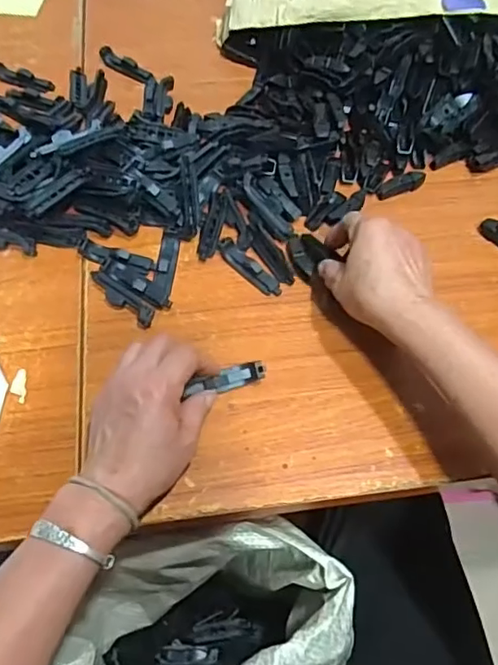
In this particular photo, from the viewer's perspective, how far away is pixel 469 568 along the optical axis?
2.486 feet

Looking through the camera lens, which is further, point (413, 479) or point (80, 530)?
point (413, 479)

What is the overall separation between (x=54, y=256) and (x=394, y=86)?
1.335ft

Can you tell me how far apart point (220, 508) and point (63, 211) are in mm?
330

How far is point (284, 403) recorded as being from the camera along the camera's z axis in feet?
1.524

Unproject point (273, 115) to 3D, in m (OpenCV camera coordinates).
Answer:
(0.027, -0.238, 0.614)

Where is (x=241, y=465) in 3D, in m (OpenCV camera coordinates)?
(-0.006, 0.105, 0.436)

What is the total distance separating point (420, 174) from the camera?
1.894 feet

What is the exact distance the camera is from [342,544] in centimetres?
54.8

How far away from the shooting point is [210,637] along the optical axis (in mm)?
628

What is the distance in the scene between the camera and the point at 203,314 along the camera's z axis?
0.504 meters

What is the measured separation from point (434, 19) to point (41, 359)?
539 millimetres

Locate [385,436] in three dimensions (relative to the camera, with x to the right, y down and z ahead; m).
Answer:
(0.111, 0.085, 0.449)

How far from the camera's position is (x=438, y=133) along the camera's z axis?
0.593 m

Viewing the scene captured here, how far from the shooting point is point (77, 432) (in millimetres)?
446

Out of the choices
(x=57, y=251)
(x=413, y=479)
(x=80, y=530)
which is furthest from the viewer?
(x=57, y=251)

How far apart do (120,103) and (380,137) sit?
0.967ft

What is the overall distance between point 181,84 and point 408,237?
0.362 m

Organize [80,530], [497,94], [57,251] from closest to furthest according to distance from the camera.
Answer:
[80,530], [57,251], [497,94]

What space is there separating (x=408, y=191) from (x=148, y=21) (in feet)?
1.362

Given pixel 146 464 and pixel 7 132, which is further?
pixel 7 132

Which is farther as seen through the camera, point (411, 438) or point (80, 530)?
point (411, 438)

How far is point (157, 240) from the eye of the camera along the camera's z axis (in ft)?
1.797
